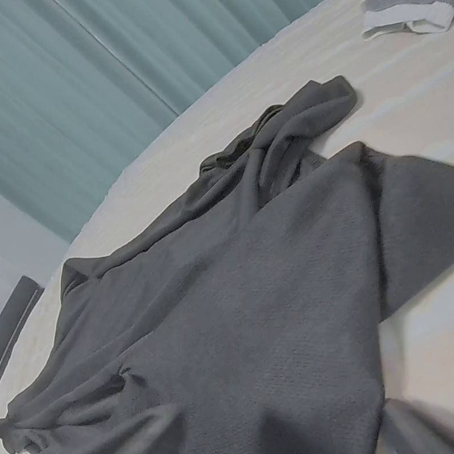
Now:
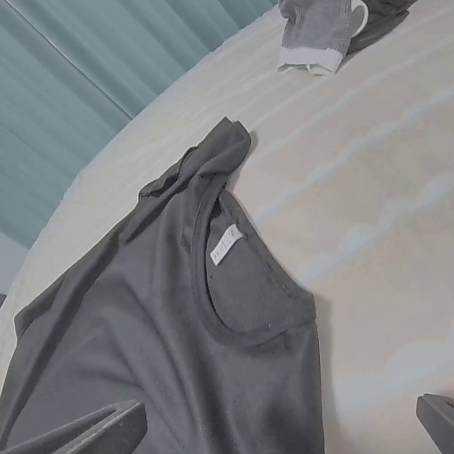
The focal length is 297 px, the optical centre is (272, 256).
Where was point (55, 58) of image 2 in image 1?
[102, 54]
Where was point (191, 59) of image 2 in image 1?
[241, 54]
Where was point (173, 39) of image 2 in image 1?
[222, 35]
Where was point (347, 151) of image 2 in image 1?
out of view
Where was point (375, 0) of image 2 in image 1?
out of view
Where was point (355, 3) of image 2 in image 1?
out of view
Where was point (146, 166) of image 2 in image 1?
[201, 150]
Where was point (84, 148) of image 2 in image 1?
[130, 146]
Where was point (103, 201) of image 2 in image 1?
[150, 191]
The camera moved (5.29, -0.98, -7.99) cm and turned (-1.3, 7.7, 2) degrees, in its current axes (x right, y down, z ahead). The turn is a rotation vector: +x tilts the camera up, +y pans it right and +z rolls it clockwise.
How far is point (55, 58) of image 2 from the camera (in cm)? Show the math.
Match in image 1: (102, 54)
Lens distortion: too large to triangulate
Estimated depth: about 120.2 cm
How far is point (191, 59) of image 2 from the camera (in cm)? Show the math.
Match in image 1: (241, 54)
Lens distortion: too large to triangulate
Estimated depth: about 136.5 cm
